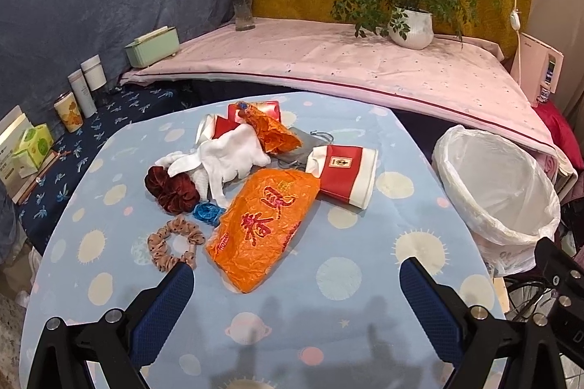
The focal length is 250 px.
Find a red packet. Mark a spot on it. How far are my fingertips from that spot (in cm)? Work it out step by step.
Where the fingertips would meet: at (294, 252), depth: about 13.1 cm
Red packet: at (345, 171), depth: about 30.6 cm
Forward = object depth - fingertip depth = 30.6 - 13.1 = 17.5 cm
Right of the fingertips: about 6.2 cm
Down from the fingertips: about -5.4 cm
Straight-line distance = sqrt(forward^2 + right^2 + down^2) = sqrt(17.5^2 + 6.2^2 + (-5.4)^2) = 19.3 cm
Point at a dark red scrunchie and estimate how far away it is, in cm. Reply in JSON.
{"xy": [175, 193], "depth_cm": 29.5}
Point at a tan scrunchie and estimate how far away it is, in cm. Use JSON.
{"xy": [164, 260], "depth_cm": 25.4}
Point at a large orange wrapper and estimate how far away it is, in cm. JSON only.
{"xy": [265, 215], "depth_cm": 25.9}
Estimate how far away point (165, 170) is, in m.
0.301
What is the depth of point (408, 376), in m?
0.163
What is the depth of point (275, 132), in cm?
30.8
